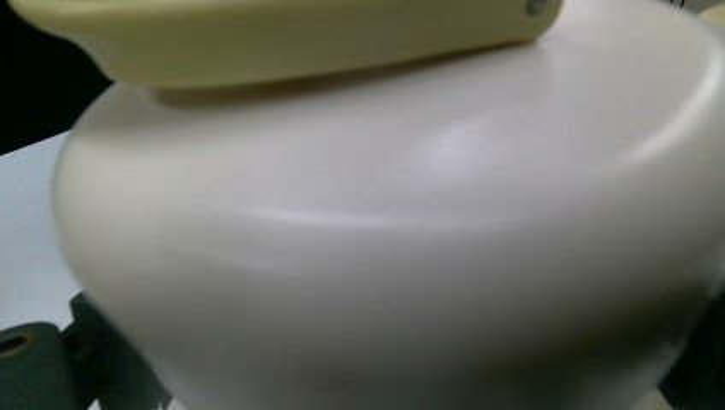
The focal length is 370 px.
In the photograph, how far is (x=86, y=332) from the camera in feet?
0.169

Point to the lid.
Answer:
(306, 43)

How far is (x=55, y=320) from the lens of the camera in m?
0.167

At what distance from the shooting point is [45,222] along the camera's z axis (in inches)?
8.87

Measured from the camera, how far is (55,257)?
0.659 feet

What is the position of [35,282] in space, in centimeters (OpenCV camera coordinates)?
(-16.6, 4.0, 18.8)

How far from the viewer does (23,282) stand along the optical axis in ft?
0.619

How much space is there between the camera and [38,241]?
8.37 inches

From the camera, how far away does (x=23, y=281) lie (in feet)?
0.621

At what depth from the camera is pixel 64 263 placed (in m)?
0.195
